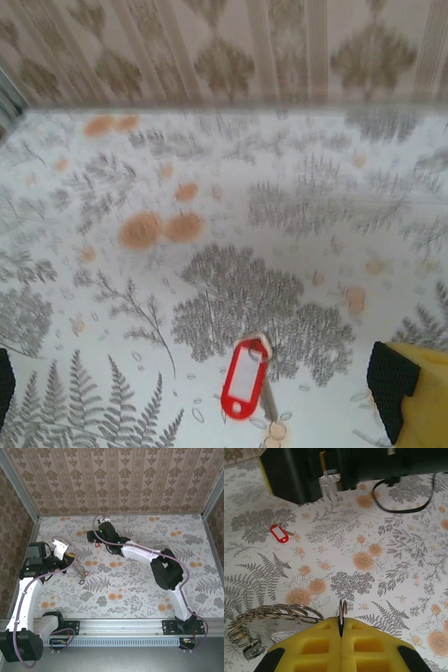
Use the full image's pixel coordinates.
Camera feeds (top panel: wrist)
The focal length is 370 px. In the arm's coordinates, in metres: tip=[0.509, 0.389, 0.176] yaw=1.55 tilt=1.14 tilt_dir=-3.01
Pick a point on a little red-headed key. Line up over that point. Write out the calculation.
Little red-headed key: pixel (244, 378)
Going straight down, the gripper lands at: (273, 442)
Gap right in the picture ≈ -0.013 m
Gap up in the picture ≈ 0.036 m
Picture right, in the arm's axes = (cos(yaw), sin(yaw)) = (cos(1.55), sin(1.55)) = (0.021, 1.000)
Picture up, in the arm's axes = (-sin(yaw), cos(yaw)) = (-1.000, 0.021)
Move = gap right × picture right + gap up × picture up = -0.013 × (0.021, 1.000) + 0.036 × (-1.000, 0.021) = (-0.036, -0.012) m
Target = tip + move = (0.509, 0.389) + (-0.036, -0.012) = (0.473, 0.377) m
Distance to move = √((-0.036)² + (-0.012)²) = 0.038 m
Lined up before the move (within 0.02 m)? 0.038 ≥ 0.02, so no
